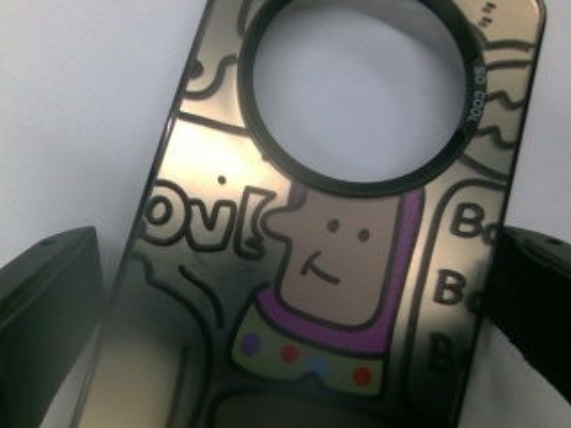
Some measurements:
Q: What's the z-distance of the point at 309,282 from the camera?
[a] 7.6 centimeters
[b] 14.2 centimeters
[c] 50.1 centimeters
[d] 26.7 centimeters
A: a
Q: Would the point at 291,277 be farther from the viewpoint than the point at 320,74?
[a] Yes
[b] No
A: b
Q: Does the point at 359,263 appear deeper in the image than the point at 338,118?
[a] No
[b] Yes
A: a
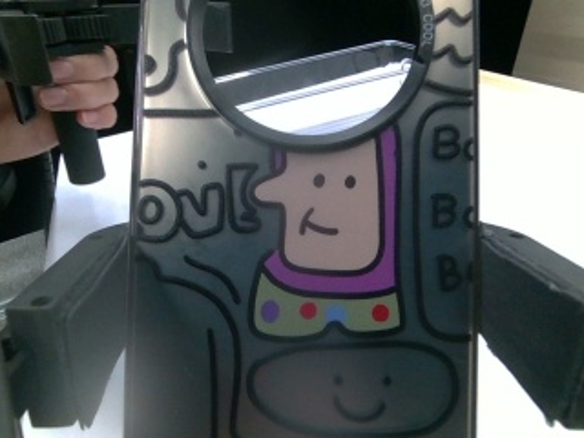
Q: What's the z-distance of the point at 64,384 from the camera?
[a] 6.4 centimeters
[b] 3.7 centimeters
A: a
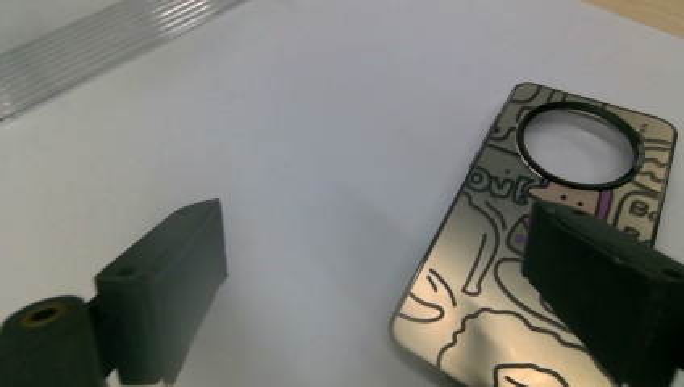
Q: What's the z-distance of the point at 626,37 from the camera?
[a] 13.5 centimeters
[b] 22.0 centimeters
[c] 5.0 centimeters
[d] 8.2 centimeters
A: b
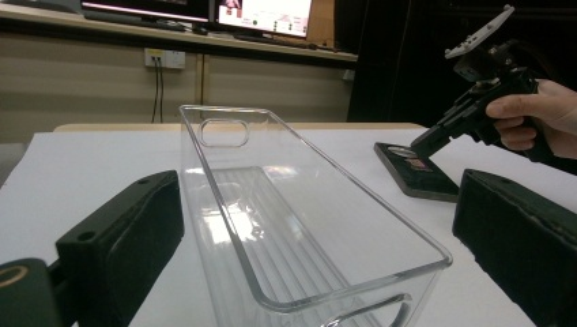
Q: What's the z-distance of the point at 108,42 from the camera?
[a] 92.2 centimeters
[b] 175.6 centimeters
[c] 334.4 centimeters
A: a
